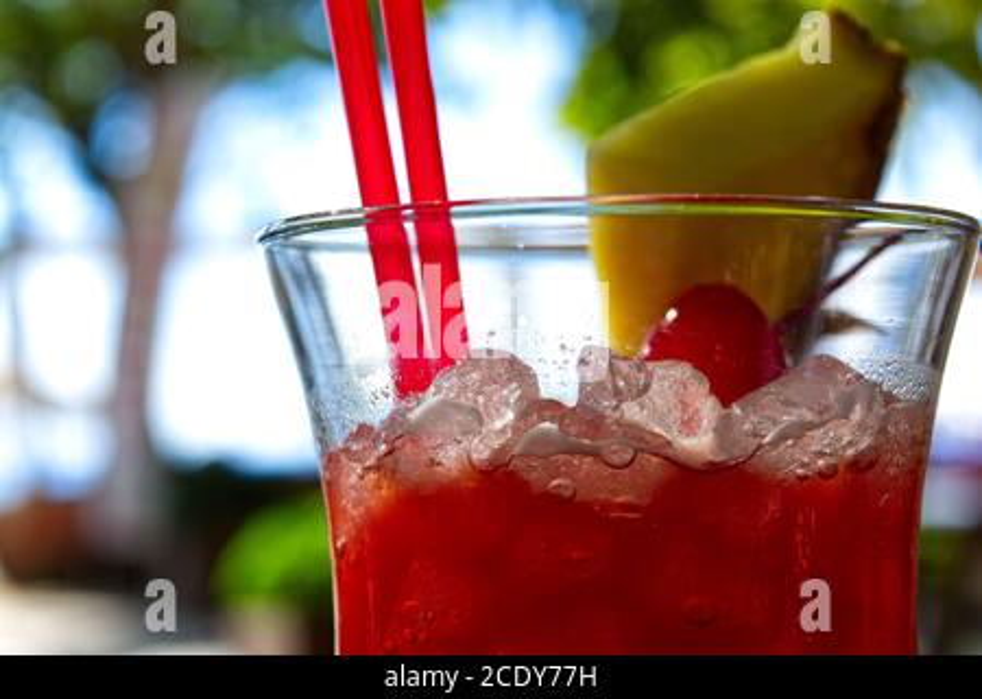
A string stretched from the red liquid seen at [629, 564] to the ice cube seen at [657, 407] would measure 18 mm.
